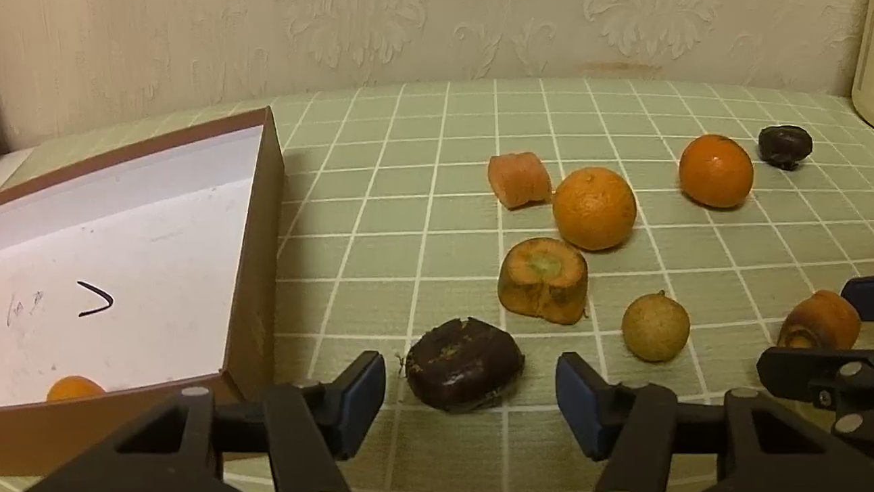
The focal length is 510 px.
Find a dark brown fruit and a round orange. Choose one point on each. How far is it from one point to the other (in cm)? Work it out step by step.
Dark brown fruit: pixel (465, 363), depth ≈ 15.3 cm
Round orange: pixel (593, 201), depth ≈ 22.1 cm
Gap across the image ≈ 7.8 cm
Depth gap = 22.1 - 15.3 = 6.8 cm
Distance = √(gap across the image² + depth gap²) = √(7.8² + 6.8²) = 10.3 cm
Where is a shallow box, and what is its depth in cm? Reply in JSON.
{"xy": [168, 225], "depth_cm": 26.9}
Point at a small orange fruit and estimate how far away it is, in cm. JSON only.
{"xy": [716, 167], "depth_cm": 24.5}
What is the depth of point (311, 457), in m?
0.072
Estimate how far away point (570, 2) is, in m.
0.398
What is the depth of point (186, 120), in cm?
38.2
